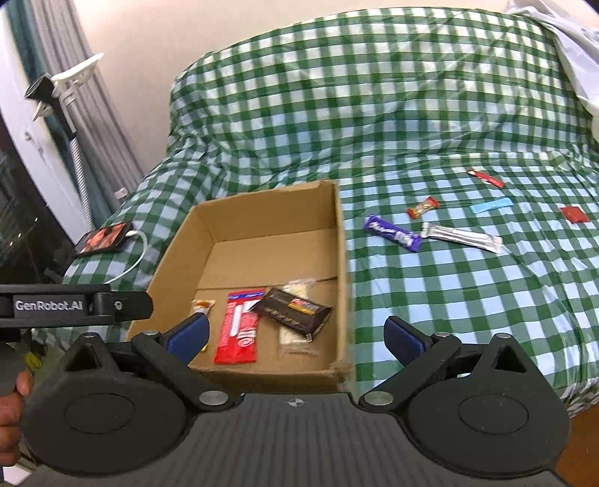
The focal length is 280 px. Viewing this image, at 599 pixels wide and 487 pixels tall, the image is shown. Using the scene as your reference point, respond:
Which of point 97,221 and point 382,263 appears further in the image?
point 97,221

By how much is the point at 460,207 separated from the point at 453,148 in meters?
0.22

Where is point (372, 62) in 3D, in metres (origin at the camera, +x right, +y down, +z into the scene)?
(0.195, -0.482, 0.582)

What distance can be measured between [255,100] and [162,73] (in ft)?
1.53

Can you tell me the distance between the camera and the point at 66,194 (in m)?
0.88

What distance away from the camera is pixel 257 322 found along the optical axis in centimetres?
41.0

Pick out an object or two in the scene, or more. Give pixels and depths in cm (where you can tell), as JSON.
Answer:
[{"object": "purple bar", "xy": [393, 232], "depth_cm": 50.0}, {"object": "red square packet", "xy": [573, 214]}, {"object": "light blue strip", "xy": [491, 205], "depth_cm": 48.9}, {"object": "silver bar", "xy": [462, 237], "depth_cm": 45.5}, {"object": "green checked cover", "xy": [431, 300], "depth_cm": 39.2}, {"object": "red stick", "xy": [486, 177], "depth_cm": 55.6}]

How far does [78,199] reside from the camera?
3.039 feet

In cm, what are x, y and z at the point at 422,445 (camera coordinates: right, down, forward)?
(2.4, 3.7, 3.9)

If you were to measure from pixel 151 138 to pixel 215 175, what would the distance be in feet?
1.80

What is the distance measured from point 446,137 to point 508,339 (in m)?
0.72

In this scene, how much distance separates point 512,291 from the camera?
0.35 meters

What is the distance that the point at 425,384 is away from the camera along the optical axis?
0.205 feet

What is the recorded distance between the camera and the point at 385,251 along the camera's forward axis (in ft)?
1.63

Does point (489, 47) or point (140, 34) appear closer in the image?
point (489, 47)

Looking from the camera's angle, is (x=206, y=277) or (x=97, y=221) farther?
(x=97, y=221)

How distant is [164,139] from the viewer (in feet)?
3.29

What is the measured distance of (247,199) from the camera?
0.52m
